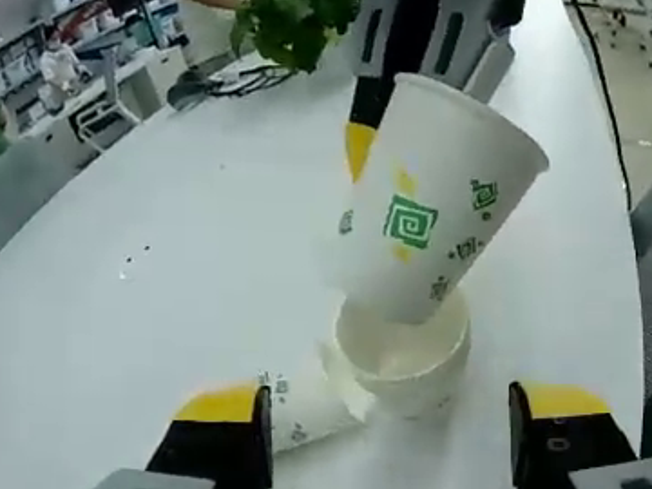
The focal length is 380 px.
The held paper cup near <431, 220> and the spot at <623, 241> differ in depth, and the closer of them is the held paper cup near <431, 220>.
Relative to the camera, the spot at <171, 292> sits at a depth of 0.433 metres.
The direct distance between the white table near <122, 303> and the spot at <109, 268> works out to 0.097 metres.
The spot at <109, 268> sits 0.508 metres from the camera.
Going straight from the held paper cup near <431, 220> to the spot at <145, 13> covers 4.582 metres.
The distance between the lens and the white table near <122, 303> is 0.443 metres.
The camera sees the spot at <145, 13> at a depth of 3.352 metres.
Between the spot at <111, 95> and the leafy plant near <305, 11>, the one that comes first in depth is the leafy plant near <305, 11>.
